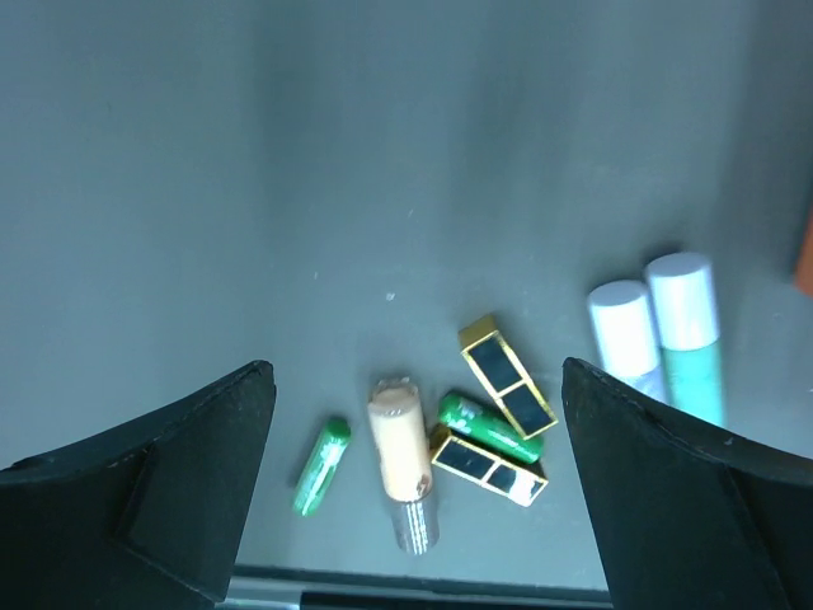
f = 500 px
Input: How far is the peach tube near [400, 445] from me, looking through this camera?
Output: Approximately 28.9 centimeters.
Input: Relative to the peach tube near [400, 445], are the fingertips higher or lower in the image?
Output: Higher.
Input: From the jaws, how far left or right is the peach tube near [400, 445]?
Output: Left: 0.9 centimeters.
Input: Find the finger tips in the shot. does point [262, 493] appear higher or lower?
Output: Lower.
